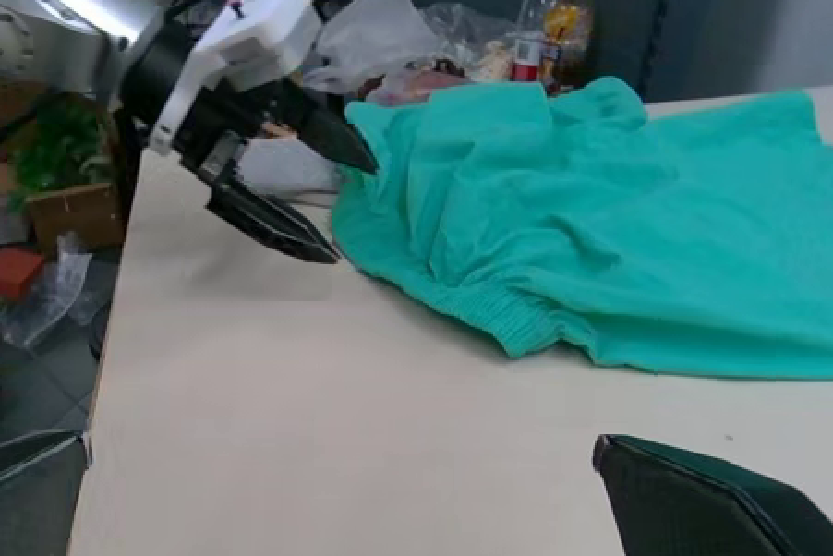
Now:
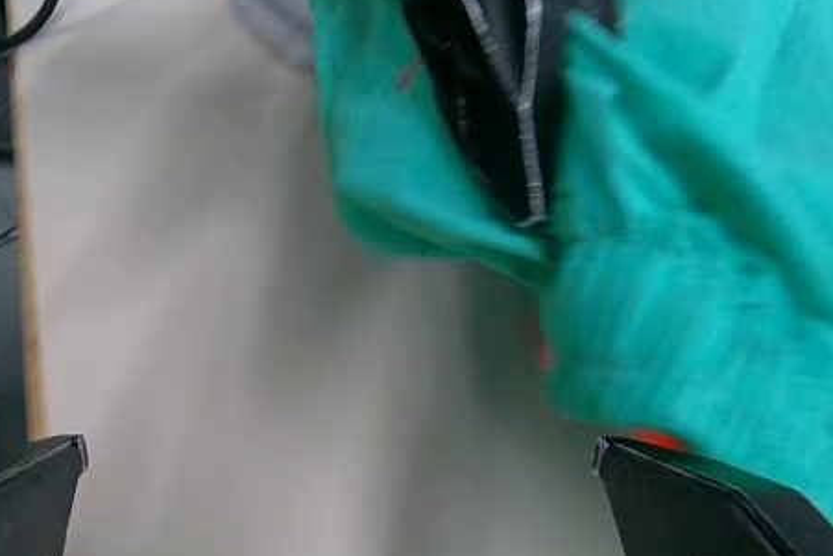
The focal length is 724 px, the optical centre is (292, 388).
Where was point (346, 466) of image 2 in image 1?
out of view
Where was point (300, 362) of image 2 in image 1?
out of view
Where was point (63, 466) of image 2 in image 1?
on the gripper
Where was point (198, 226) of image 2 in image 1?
out of view
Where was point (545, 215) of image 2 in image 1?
moved
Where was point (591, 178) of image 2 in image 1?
moved
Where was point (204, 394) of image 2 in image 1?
out of view
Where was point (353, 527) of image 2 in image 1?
out of view
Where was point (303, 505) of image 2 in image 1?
out of view
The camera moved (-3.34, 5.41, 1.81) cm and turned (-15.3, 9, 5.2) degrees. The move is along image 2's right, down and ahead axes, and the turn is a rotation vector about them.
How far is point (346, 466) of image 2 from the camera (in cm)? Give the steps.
Same point in image 1: out of view, so can't triangulate
Depth by eye: about 17.7 cm
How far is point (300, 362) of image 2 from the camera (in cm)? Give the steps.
Same point in image 1: out of view, so can't triangulate
Depth by eye: about 19.9 cm
